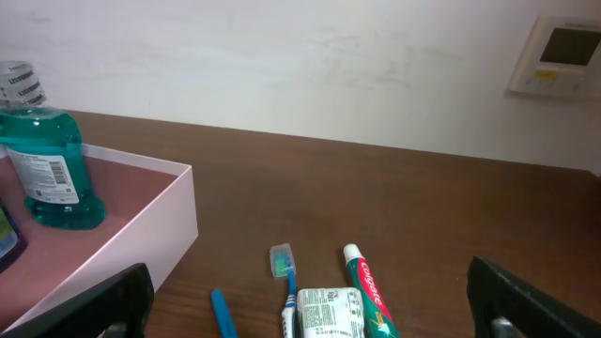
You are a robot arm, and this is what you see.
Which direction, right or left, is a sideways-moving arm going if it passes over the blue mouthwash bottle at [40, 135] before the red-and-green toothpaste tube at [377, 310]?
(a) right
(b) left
a
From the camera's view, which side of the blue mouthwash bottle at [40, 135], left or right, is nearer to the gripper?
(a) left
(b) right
b
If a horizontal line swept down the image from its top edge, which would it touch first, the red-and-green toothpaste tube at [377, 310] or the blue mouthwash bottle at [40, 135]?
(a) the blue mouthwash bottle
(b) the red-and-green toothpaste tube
a
